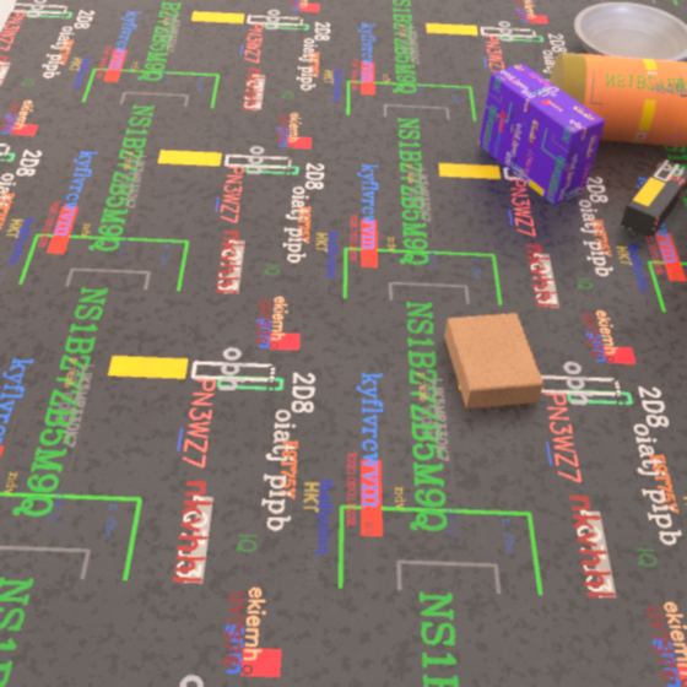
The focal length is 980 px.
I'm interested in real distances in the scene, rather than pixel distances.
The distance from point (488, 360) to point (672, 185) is 20 centimeters.
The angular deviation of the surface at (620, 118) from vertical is 6°.
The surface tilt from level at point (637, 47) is 0°.
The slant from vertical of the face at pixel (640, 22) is 44°.
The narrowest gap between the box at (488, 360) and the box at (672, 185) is 12 centimeters.
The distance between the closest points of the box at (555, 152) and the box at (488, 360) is 12 centimeters.
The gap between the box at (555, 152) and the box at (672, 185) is 3 centimeters.
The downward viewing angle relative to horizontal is 47°.
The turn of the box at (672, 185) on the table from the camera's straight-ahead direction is 31°.
